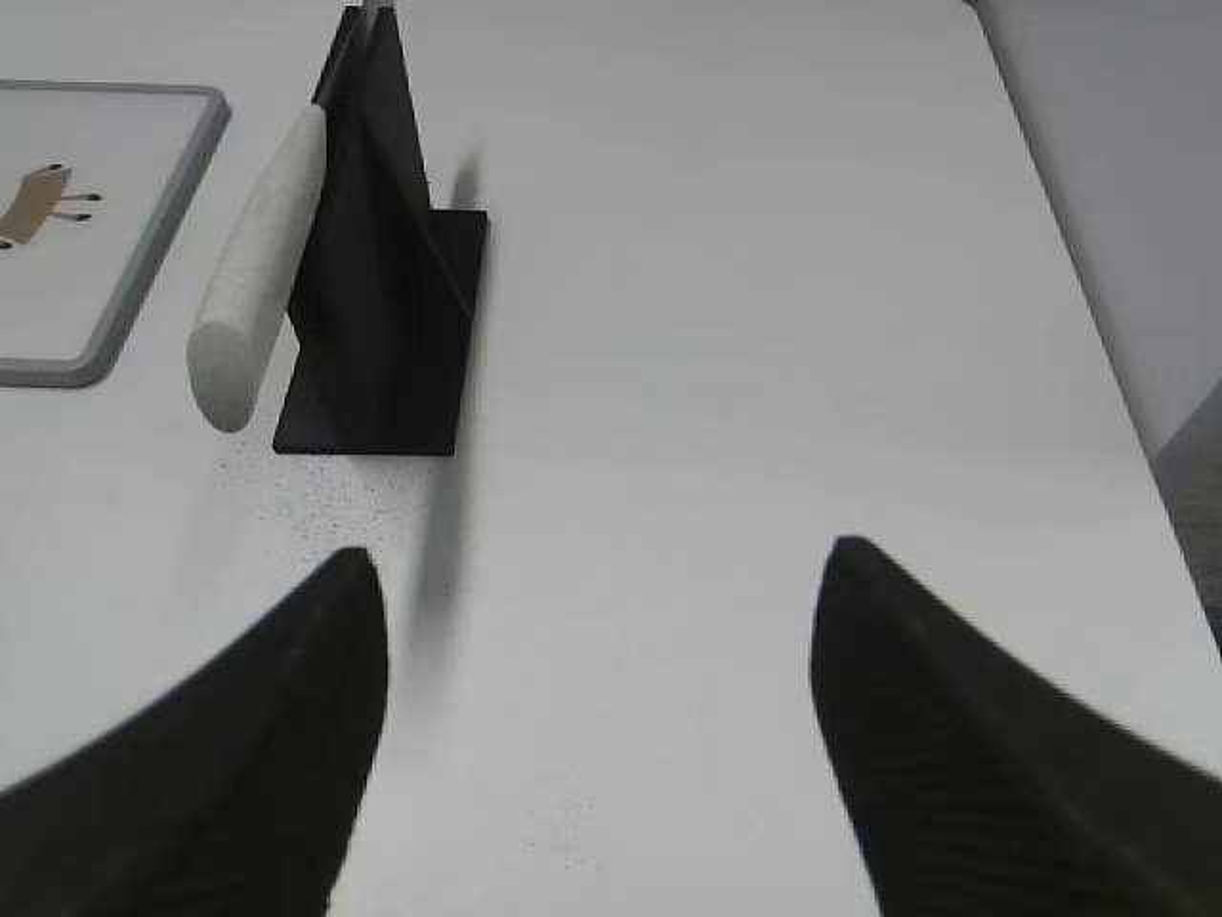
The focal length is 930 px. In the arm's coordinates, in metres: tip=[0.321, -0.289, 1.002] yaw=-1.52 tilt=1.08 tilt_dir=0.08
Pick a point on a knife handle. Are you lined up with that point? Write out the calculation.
Knife handle: pixel (256, 268)
Going straight down, the gripper lands: below the image
Error right in the image ≈ -0.102 m
Error up in the image ≈ 0.148 m
Image right, in the arm's axes = (cos(yaw), sin(yaw)) = (cos(-1.52), sin(-1.52)) = (0.051, -0.999)
Image up, in the arm's axes = (-sin(yaw), cos(yaw)) = (0.999, 0.051)
Move = error right × image right + error up × image up = -0.102 × (0.051, -0.999) + 0.148 × (0.999, 0.051) = (0.143, 0.109) m
Goal = tip + move = (0.321, -0.289) + (0.143, 0.109) = (0.464, -0.180) m
Length of the move = √(0.143² + 0.109²) = 0.180 m
Lined up (within 0.02 m)? 0.180 ≥ 0.02, so no
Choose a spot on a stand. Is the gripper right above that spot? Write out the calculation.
Stand: pixel (392, 287)
Going straight down, the gripper lands: below the image
Error right in the image ≈ -0.098 m
Error up in the image ≈ 0.242 m
Image right, in the arm's axes = (cos(yaw), sin(yaw)) = (cos(-1.52), sin(-1.52)) = (0.051, -0.999)
Image up, in the arm's axes = (-sin(yaw), cos(yaw)) = (0.999, 0.051)
Move = error right × image right + error up × image up = -0.098 × (0.051, -0.999) + 0.242 × (0.999, 0.051) = (0.237, 0.110) m
Goal = tip + move = (0.321, -0.289) + (0.237, 0.110) = (0.558, -0.179) m
Length of the move = √(0.237² + 0.110²) = 0.261 m
Lined up (within 0.02 m)? 0.261 ≥ 0.02, so no
